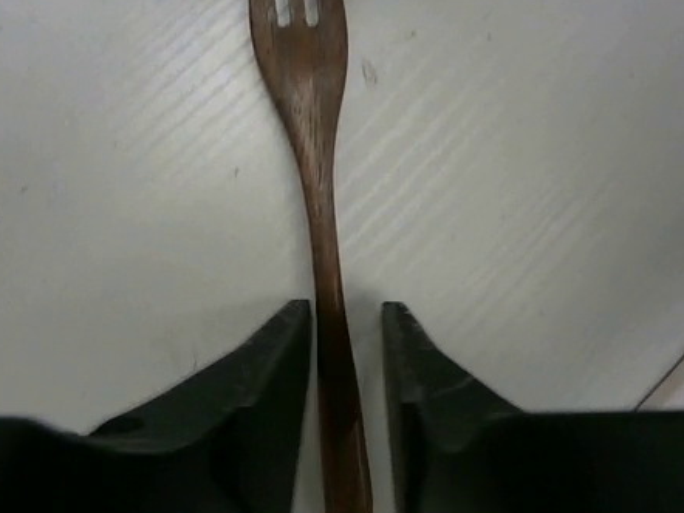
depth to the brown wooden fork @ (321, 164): 148 mm
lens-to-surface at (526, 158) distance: 157 mm
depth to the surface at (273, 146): 152 mm
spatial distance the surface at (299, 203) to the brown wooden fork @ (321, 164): 11 mm
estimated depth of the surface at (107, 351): 151 mm
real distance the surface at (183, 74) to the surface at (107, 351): 70 mm
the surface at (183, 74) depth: 150 mm
